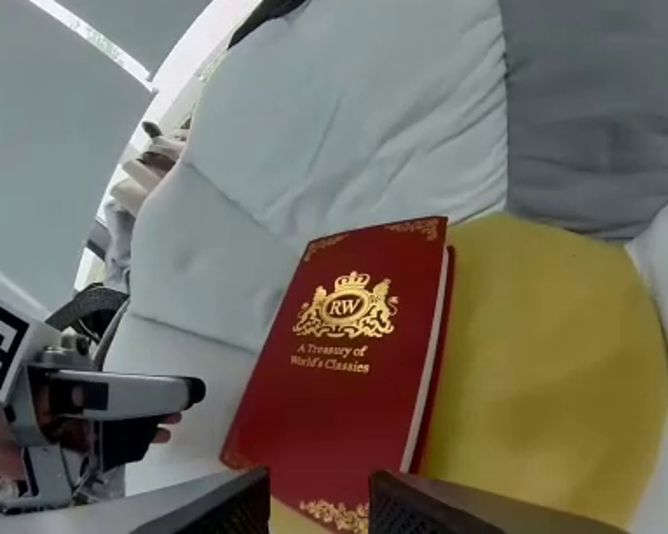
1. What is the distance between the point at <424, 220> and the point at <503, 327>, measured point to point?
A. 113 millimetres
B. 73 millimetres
A
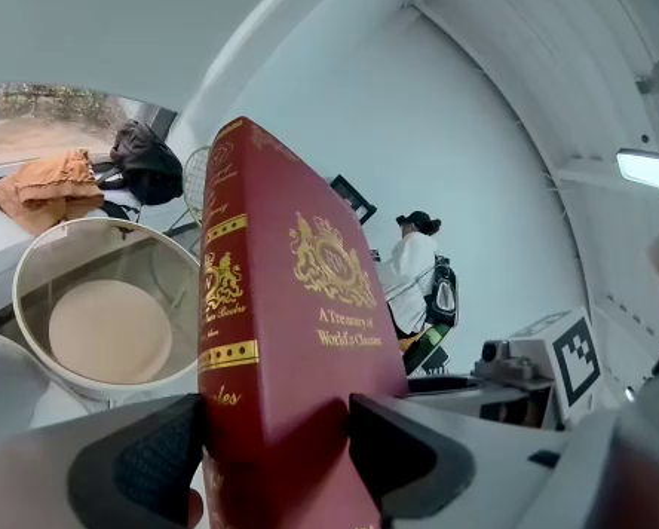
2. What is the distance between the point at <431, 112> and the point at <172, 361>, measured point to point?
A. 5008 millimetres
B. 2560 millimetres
B
